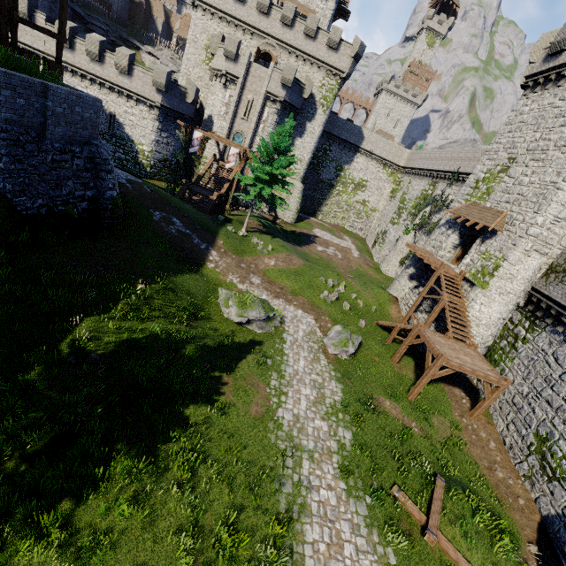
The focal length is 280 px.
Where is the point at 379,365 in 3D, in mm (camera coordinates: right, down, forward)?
(6085, 5195, 17781)

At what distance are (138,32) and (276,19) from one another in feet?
161

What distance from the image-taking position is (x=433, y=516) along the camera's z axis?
9.77m

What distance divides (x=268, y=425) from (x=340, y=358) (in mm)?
7271

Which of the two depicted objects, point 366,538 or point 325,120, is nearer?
point 366,538

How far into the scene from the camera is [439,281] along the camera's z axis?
23.8m

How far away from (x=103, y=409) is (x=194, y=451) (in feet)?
10.3

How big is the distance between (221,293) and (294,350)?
5.93 m

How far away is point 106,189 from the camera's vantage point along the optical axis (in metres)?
15.6

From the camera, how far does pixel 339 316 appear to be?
21688mm

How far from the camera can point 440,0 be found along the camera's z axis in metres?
67.5

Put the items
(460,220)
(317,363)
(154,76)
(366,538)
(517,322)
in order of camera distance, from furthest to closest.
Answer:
(154,76) → (460,220) → (517,322) → (317,363) → (366,538)

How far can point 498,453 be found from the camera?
46.8 ft

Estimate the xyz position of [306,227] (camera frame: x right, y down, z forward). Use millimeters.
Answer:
(3494, -8240, 42188)

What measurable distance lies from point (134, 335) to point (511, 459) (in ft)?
61.6

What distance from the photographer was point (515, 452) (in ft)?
46.5

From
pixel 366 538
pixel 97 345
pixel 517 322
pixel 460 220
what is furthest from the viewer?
pixel 460 220

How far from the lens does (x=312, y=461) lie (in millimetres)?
10414

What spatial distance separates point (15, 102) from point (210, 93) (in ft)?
102

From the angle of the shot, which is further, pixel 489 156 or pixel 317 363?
pixel 489 156

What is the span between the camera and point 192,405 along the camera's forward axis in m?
10.4

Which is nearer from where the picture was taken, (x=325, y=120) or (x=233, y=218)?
(x=233, y=218)

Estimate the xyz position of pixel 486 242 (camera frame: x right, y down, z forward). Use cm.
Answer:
(1420, -280, 1972)
